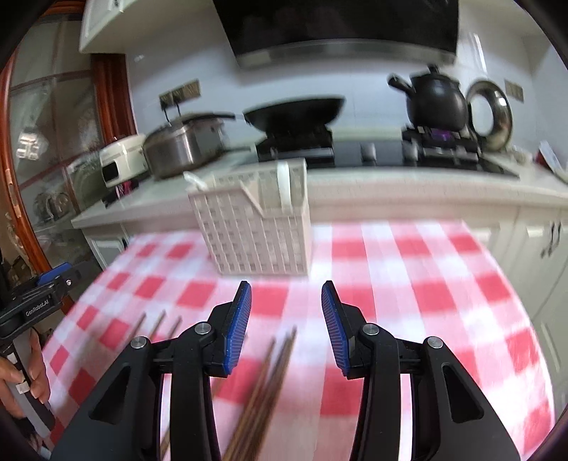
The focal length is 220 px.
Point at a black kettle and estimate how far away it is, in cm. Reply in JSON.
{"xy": [436, 103], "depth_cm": 41.7}
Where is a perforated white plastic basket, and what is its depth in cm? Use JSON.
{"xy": [251, 228], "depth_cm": 27.4}
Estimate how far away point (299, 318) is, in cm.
24.7
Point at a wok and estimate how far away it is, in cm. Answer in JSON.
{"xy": [294, 116], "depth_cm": 50.3}
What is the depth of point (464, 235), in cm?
31.8
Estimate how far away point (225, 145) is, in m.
0.942
